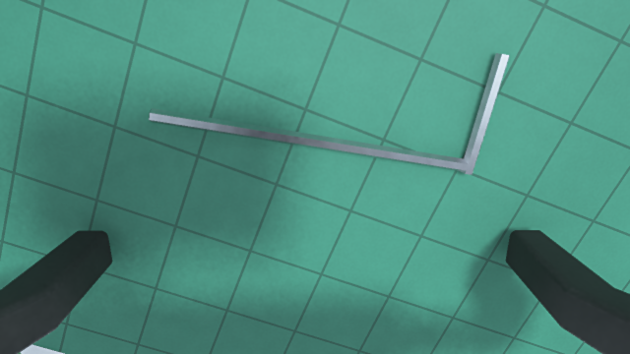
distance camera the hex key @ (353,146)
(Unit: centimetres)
9.9 cm
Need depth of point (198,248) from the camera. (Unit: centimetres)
11.0 cm
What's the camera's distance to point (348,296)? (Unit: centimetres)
11.6 cm
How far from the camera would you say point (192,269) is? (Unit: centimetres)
11.2 cm
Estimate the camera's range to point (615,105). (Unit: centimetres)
10.0 cm
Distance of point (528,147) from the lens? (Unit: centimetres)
10.3 cm
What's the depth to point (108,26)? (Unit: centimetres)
9.2 cm
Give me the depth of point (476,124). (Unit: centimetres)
9.9 cm
